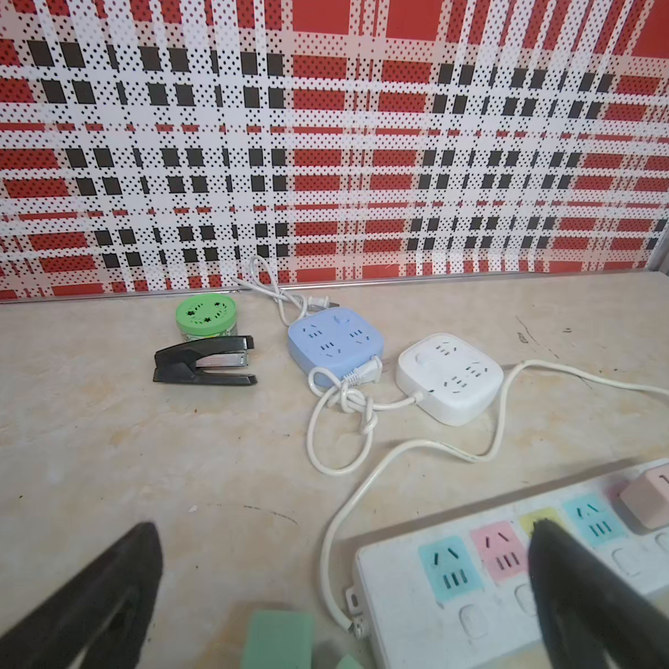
Setting something down next to the white power strip near <495, 580> but not between the white power strip near <495, 580> and the pink adapter near <664, 495>, which side of the white power strip near <495, 580> should it go, right or left?
A) left
B) right
=> A
Counting the white power strip near <495, 580> and the pink adapter near <664, 495>, how many lie further right in the image than the pink adapter near <664, 495>: one or none?
A) one
B) none
=> B
